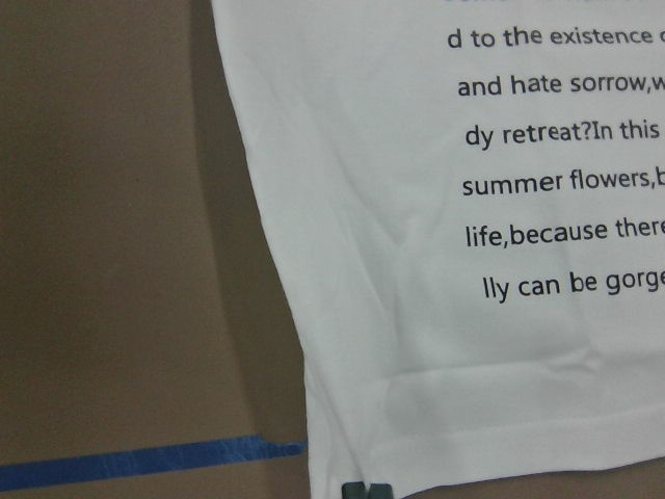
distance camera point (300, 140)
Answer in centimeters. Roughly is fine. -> 21 cm
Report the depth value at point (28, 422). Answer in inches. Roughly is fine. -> 7 in
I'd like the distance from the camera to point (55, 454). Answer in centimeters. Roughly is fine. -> 19 cm
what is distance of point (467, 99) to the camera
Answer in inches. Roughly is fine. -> 8 in
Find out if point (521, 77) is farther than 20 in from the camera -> No
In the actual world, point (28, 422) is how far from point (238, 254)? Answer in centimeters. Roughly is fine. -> 10 cm
